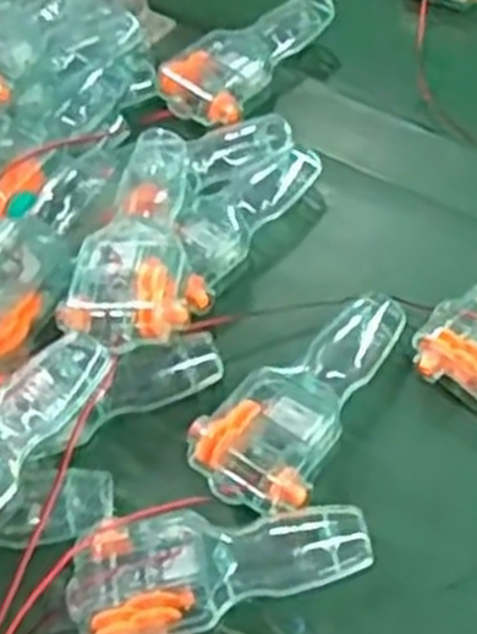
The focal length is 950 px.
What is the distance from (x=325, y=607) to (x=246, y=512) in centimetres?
5.3

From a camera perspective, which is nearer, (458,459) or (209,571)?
(209,571)

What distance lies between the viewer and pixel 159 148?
0.51m

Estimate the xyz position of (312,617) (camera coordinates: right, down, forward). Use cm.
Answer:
(3.1, 12.7, 39.6)

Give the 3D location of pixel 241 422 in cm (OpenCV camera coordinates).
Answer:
(0.2, 4.8, 43.2)

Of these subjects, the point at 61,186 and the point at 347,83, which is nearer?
the point at 61,186

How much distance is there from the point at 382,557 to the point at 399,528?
16 mm

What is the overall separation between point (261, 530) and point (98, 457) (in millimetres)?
98

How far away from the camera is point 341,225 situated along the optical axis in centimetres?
53.5

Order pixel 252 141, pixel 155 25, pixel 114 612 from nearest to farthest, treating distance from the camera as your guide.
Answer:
pixel 114 612
pixel 252 141
pixel 155 25

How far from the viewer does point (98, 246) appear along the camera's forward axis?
1.546ft

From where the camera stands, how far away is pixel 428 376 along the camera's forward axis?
1.465 ft

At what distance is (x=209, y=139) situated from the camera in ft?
1.81

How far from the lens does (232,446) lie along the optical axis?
16.78 inches

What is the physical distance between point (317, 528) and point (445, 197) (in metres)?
0.23

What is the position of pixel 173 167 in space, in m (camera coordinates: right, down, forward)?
(-0.033, -0.077, 0.503)

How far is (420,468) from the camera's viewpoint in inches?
17.02

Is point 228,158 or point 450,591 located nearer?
point 450,591

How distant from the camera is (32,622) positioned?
411 millimetres

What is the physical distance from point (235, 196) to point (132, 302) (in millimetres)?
109

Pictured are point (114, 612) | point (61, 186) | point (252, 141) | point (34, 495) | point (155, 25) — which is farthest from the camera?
point (155, 25)

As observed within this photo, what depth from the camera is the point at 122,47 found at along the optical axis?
1.919 feet
